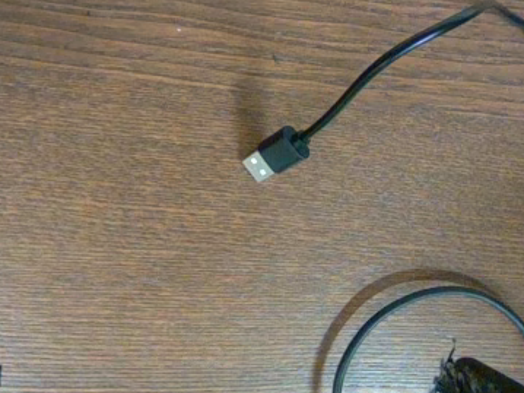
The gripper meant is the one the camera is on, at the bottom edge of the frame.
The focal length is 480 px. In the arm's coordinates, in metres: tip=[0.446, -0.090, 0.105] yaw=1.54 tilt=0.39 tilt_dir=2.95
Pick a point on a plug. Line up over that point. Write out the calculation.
Plug: at (280, 151)
Going straight down, the gripper lands at: (208, 271)
Offset right in the image ≈ 0.026 m
Offset up in the image ≈ 0.051 m
Image right, in the arm's axes = (cos(yaw), sin(yaw)) = (cos(1.54), sin(1.54)) = (0.031, 1.000)
Image up, in the arm's axes = (-sin(yaw), cos(yaw)) = (-1.000, 0.031)
Move = offset right × image right + offset up × image up = 0.026 × (0.031, 1.000) + 0.051 × (-1.000, 0.031) = (-0.050, 0.028) m
Goal = tip + move = (0.446, -0.090) + (-0.050, 0.028) = (0.396, -0.062) m
Length of the move = √((-0.050)² + 0.028²) = 0.057 m
Lined up already (within 0.02 m)? 0.057 ≥ 0.02, so no
